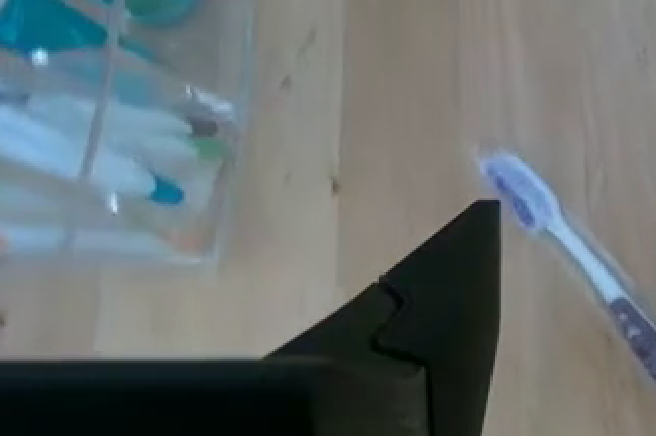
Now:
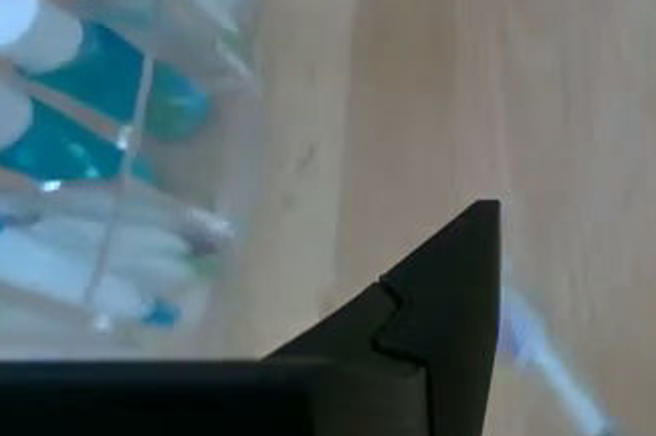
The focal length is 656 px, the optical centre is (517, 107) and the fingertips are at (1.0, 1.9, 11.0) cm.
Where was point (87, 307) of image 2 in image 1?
[88, 188]
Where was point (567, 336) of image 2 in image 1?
[580, 198]
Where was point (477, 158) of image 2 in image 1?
[483, 31]
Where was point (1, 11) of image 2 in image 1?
out of view
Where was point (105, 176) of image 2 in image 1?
[93, 52]
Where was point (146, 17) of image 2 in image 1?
out of view
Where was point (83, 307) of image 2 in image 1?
[84, 187]
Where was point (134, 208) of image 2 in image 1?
[128, 87]
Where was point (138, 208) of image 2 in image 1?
[132, 87]
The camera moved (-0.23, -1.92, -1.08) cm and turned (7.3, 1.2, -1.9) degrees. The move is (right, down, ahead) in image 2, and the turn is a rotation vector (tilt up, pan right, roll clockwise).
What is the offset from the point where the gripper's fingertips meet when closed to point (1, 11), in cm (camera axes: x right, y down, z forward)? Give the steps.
In image 1: out of view, so can't triangulate
Depth ≈ 20.2 cm
Right of the camera ≈ -16.1 cm
Down from the camera ≈ -3.0 cm
Offset = (right, down, depth) - fingertips = (-16.1, -3.0, 20.2) - (1.0, 1.9, 11.0) = (-17.1, -4.9, 9.2) cm
Between the fingers? no
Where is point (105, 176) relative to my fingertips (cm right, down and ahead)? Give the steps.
In image 1: (93, 52)
Lens distortion: small
Corrected for the turn = (93, 52) rotated by (-7.3, -1.2, 1.9) degrees = (76, 121)
Parallax in y = 121 - 176 = -55 px
Pixels from centre = 121 - 107 = 14 px
Depth = (focal length * move down - pixels from centre * move ahead) / parallax = (656 * (-1.92) - 14 * (-1.08)) / (-55) = (-1259.52 - (-15.12)) / (-55) = -1244.4 / (-55) = 22.6 cm
Right of the camera ≈ -14.4 cm
Down from the camera ≈ 2.4 cm
Offset = (right, down, depth) - fingertips = (-14.4, 2.4, 22.6) - (1.0, 1.9, 11.0) = (-15.4, 0.5, 11.6) cm
Between the fingers? no
